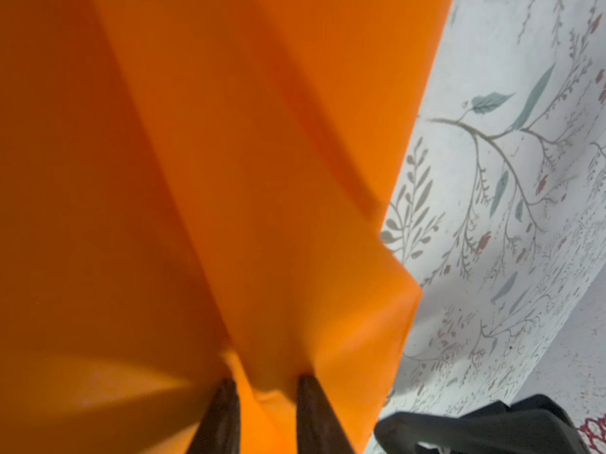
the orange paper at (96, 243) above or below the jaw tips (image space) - above
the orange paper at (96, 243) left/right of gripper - left
